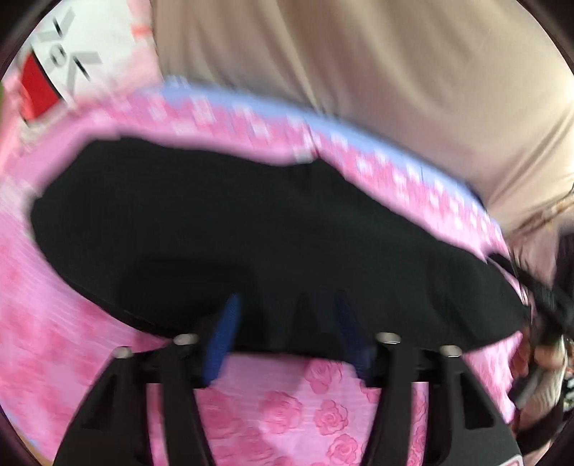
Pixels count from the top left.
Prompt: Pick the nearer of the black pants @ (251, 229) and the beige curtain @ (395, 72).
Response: Looks like the black pants.

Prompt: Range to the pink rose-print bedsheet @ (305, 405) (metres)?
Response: That's 0.144 metres.

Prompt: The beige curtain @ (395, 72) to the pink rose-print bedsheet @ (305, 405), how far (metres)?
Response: Straight line: 0.507 metres.

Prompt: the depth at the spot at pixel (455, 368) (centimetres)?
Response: The spot at pixel (455, 368) sits about 4.9 centimetres away.

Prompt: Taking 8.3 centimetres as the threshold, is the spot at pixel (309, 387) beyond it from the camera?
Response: yep

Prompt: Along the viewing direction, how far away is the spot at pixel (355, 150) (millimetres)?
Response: 410 millimetres.

